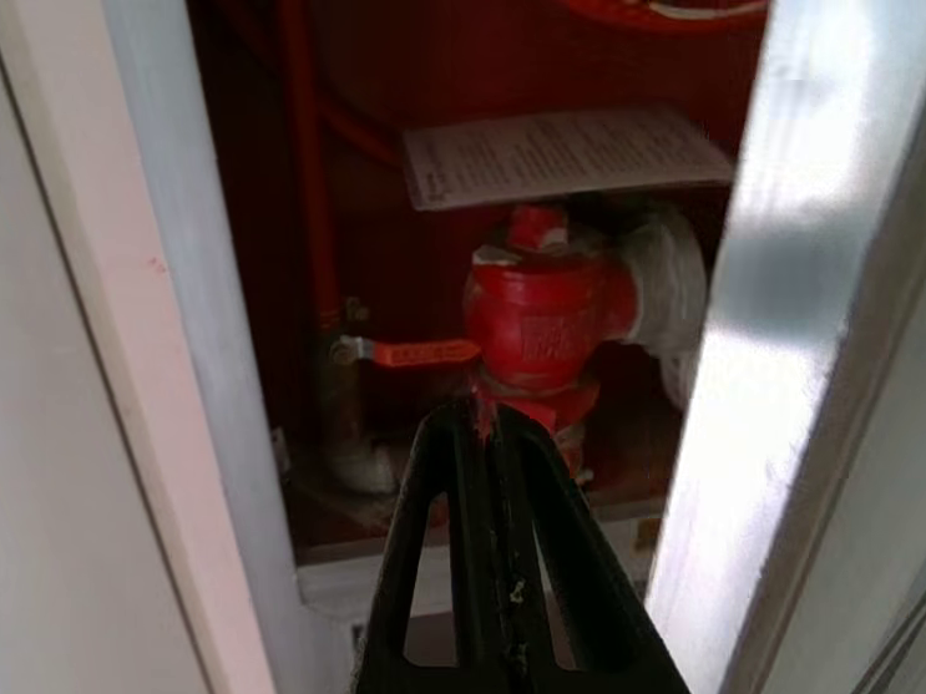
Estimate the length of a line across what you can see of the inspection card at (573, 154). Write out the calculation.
Actual size: about 20.2 cm
Opposite edges: (403, 170), (711, 142)
Size in pixels = sqrt((711 - 403)^2 + (170 - 142)^2) = 309 px
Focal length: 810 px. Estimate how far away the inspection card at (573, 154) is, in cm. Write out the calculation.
Depth = focal length * actual size / size in pixels = 810 * 20.2 / 309 = 53.0 cm
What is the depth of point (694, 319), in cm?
58.5
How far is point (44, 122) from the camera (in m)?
0.60
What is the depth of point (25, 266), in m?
0.67
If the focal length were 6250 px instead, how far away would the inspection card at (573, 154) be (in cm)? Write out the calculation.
Depth = focal length * actual size / size in pixels = 6250 * 20.2 / 309 = 408.6 cm
